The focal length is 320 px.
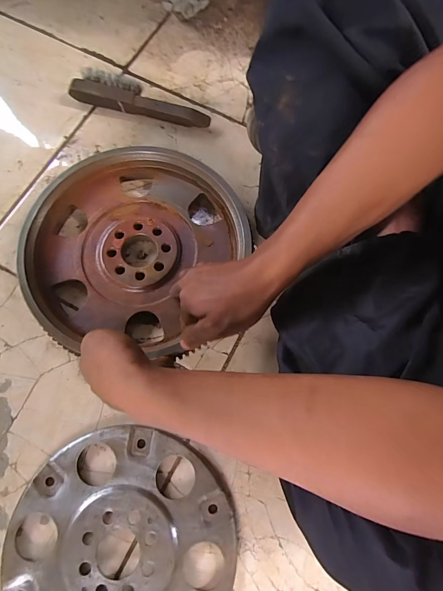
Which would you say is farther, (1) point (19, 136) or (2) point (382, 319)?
(1) point (19, 136)

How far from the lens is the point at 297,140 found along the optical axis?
383 millimetres

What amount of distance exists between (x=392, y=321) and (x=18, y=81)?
68.9 cm

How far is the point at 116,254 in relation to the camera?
462mm

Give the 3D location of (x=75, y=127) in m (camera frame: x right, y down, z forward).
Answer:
(-0.244, -0.281, 0.544)

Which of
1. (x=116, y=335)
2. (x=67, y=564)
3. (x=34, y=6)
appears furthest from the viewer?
(x=34, y=6)

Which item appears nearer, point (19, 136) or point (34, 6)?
point (19, 136)

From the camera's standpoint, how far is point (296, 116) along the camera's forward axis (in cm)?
37.4

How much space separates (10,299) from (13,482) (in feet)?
0.779

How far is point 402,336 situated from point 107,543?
400 mm

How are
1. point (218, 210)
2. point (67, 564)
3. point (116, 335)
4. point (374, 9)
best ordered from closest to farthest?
point (116, 335) < point (374, 9) < point (67, 564) < point (218, 210)

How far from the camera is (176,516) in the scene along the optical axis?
1.272 ft

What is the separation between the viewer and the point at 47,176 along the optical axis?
20.40 inches

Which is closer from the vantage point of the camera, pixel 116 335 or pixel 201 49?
pixel 116 335

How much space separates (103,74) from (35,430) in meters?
0.551

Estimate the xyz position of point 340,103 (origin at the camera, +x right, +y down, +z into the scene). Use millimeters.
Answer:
(128, -207, 349)

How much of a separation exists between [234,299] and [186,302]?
0.190 feet

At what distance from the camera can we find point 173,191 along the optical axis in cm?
49.7

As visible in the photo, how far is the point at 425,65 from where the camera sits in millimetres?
258

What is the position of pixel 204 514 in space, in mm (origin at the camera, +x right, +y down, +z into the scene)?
(-20, 263, 389)

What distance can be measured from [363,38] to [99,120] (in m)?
0.416

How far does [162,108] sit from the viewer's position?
20.76 inches

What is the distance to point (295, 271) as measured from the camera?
30.5 cm
